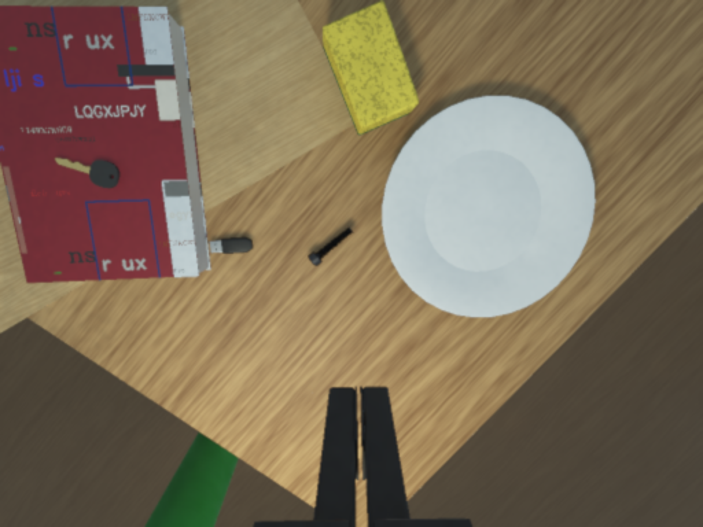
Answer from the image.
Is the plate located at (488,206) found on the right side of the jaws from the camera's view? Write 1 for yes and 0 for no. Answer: 1
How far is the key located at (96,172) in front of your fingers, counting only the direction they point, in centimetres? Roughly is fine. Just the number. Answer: 20
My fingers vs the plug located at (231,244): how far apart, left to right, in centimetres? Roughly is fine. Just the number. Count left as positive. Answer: +13
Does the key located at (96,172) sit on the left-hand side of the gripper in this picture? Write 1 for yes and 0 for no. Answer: 1
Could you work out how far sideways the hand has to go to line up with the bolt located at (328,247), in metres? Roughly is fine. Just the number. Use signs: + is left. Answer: +0.03
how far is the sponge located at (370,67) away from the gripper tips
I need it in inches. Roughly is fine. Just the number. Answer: 11
